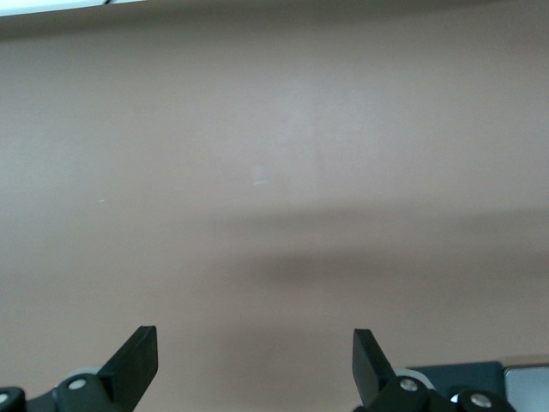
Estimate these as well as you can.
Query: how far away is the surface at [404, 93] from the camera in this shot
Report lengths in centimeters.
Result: 49.9 centimeters
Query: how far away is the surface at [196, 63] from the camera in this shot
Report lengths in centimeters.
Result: 52.4 centimeters
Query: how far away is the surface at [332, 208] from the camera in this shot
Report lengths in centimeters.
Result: 53.4 centimeters
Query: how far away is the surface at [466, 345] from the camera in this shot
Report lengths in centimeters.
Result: 54.2 centimeters
